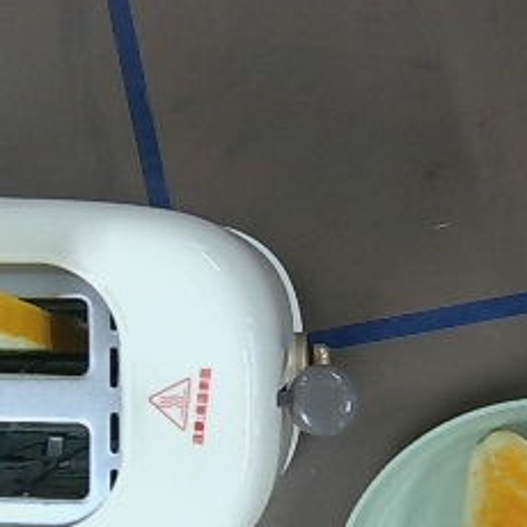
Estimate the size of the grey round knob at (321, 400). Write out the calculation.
Actual span ≈ 2.3 cm
Edge pixels: (297, 425), (345, 377)
Span in the image = √((345 − 297)² + (425 − 377)²) = 68 px
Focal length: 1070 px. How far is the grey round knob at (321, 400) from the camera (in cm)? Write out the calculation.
Depth = focal length × actual span ÷ span in the image = 1070 × 2.3 ÷ 68 = 36.2 cm
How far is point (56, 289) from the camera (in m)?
0.352
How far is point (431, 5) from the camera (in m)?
0.479
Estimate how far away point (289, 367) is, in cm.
38.7
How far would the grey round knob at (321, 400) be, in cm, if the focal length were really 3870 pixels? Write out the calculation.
Depth = focal length × actual span ÷ span in the image = 3870 × 2.3 ÷ 68 = 130.9 cm
